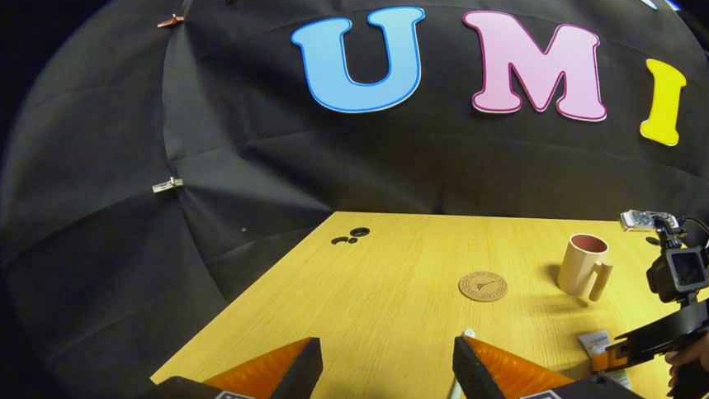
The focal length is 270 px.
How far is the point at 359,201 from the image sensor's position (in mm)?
767

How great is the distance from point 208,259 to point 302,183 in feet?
1.280

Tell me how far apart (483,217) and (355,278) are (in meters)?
0.424

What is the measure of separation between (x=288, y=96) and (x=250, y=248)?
1.682 ft

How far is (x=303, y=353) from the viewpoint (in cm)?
11.7

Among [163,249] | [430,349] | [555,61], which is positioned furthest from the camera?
[163,249]

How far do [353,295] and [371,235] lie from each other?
247 mm

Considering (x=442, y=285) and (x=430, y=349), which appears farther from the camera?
(x=442, y=285)

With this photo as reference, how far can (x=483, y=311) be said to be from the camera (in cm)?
33.7

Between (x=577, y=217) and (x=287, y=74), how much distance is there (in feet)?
2.943

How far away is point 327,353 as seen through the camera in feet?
1.000

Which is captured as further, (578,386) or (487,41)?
(487,41)

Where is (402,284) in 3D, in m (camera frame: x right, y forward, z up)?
(0.084, 0.443, -0.172)

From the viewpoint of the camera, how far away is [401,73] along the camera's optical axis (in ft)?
1.768

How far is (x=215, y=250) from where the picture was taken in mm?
708

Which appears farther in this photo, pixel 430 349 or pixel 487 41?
pixel 487 41

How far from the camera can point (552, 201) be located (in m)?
0.561

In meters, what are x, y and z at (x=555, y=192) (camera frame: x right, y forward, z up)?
(0.523, 0.549, 0.035)

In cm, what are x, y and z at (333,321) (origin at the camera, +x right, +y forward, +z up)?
(-3.8, 36.9, -21.3)

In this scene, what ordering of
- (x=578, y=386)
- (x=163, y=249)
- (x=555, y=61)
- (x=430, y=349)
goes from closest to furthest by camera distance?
(x=578, y=386) → (x=430, y=349) → (x=555, y=61) → (x=163, y=249)

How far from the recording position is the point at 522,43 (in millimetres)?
412

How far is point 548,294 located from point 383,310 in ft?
0.953

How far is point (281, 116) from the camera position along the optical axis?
0.676 meters
